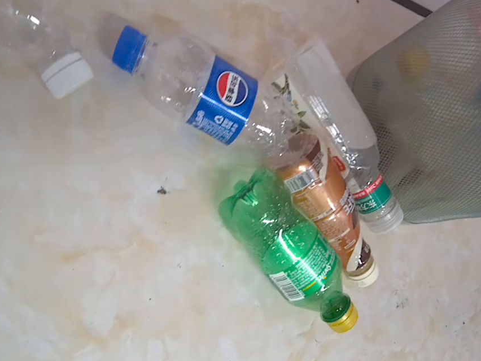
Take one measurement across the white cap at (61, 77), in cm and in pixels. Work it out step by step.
True size ≈ 3.1 cm
Endpoints: (48, 87), (85, 61)
Size in the image = √((85 - 48)² + (87 - 61)²) = 45 px
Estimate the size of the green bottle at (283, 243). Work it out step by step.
True size ≈ 16.5 cm
Endpoints: (238, 182), (348, 329)
Size in the image = √((348 - 238)² + (329 - 182)²) = 184 px
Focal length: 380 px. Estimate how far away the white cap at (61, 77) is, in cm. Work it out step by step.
Depth = focal length · true size / size in the image = 380 · 3.1 / 45 = 26.2 cm
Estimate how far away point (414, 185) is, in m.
0.407
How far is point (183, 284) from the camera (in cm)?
31.3
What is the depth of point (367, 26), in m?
0.524
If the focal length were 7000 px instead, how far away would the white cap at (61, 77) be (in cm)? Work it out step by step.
Depth = focal length · true size / size in the image = 7000 · 3.1 / 45 = 482.2 cm
